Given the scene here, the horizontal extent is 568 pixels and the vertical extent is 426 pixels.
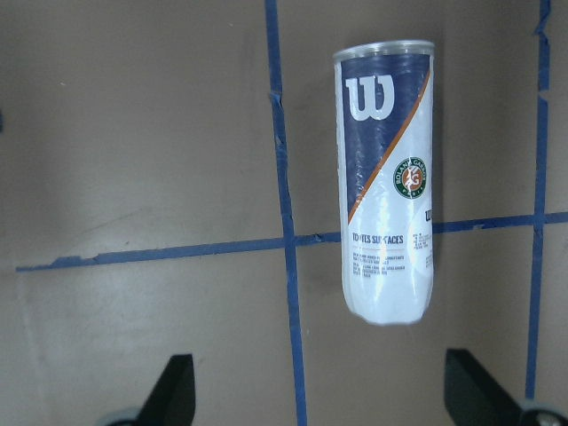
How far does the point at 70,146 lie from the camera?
354mm

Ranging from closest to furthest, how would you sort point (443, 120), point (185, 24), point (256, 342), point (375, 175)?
point (375, 175) < point (185, 24) < point (443, 120) < point (256, 342)

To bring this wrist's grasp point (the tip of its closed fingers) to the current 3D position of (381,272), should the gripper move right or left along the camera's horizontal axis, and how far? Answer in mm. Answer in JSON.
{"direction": "right", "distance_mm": 60}

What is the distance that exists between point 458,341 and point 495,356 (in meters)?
0.04

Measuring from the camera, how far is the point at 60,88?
34.5cm

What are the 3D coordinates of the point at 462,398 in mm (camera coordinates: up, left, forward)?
(-61, -56, 131)

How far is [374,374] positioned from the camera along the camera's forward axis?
41.2 centimetres

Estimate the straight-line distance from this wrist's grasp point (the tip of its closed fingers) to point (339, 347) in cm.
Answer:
25.9

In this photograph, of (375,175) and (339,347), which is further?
(339,347)

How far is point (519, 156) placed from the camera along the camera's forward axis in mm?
377

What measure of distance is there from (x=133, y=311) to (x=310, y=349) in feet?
0.57

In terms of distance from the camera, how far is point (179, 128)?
0.36m

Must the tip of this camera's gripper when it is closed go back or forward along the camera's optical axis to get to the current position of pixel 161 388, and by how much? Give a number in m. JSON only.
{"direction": "back", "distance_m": 0.038}

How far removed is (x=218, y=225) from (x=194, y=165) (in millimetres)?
58

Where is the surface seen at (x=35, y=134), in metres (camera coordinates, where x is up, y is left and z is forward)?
(0.065, 0.218, 0.351)

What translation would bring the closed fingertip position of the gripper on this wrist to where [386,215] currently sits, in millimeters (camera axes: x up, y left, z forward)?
(56, -62, 149)

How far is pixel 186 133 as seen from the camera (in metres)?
0.36

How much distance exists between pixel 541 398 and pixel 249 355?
31.0 centimetres

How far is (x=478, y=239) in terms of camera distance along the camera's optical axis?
1.280ft

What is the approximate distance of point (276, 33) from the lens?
0.35 meters

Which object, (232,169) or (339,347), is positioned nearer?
(232,169)

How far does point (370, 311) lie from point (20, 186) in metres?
0.32

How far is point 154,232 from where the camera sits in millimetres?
372

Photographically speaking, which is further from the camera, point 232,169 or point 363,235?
point 232,169

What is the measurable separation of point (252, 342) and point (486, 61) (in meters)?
0.34

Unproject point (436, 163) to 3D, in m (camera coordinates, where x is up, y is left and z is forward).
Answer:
(0.042, -0.134, 0.375)

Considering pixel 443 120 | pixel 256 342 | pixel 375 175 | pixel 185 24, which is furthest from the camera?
pixel 256 342
